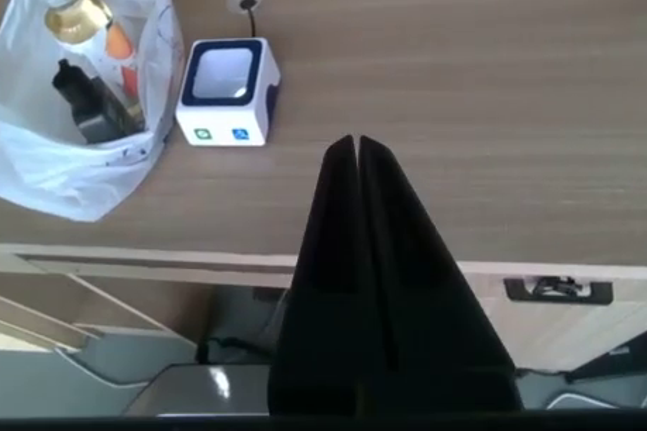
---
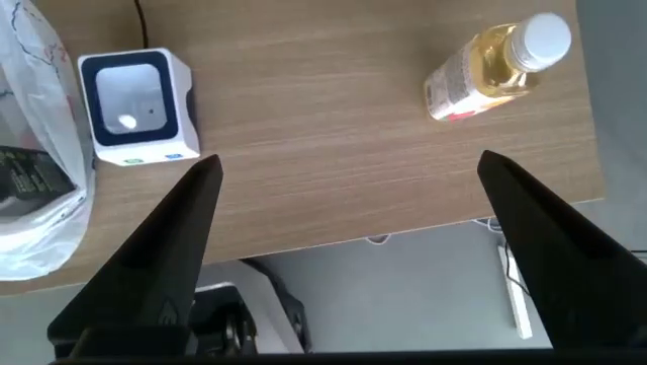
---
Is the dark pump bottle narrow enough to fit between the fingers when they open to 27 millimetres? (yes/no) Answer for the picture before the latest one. no
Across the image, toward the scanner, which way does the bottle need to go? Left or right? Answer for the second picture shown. left
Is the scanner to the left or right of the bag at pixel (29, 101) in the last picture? right
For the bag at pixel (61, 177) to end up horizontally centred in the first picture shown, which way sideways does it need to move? right
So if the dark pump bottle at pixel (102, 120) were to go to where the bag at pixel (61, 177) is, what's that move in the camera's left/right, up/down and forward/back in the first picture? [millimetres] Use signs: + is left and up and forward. [45, -57, 6]
